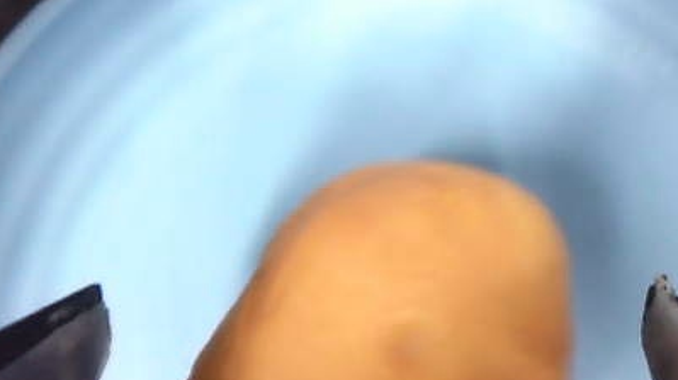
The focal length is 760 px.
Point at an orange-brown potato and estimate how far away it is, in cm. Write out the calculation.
Location: (386, 360)
Endpoints: (196, 364), (568, 364)
Apparent size = 568 − 196 = 372 px
Actual size ≈ 5.8 cm
Depth = focal length × actual size / apparent size = 760 × 5.8 / 372 = 11.8 cm
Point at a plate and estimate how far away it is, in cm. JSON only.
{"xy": [318, 21], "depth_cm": 17.6}
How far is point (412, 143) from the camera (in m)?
0.17
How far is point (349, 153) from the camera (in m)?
0.17
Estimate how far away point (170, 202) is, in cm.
17.3
